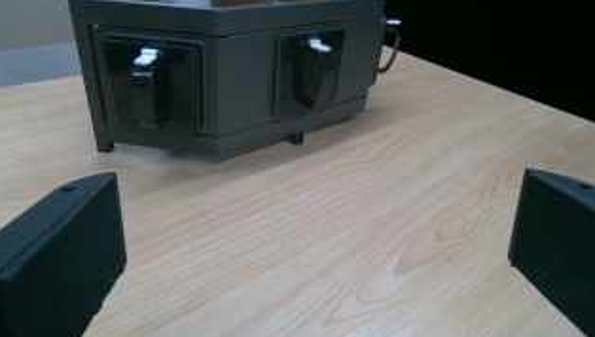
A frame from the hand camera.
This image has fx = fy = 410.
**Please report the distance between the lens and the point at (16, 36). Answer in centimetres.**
It's roughly 134.9 cm from the lens.

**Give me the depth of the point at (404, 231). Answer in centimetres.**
33.3 cm or so.

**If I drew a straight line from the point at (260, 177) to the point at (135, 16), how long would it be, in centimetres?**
16.9 cm or so.

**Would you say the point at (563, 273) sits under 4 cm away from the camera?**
no

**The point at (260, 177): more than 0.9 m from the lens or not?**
no

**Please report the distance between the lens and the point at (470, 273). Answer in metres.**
Somewhere near 0.302 m.

